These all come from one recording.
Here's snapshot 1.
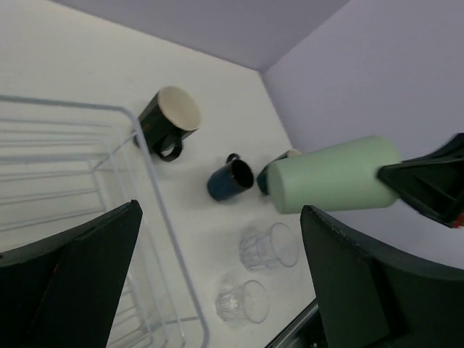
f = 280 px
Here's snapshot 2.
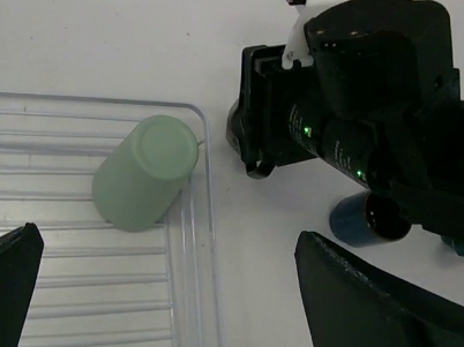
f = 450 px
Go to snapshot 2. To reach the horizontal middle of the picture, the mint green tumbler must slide right.
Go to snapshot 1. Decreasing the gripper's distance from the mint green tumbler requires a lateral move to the right.
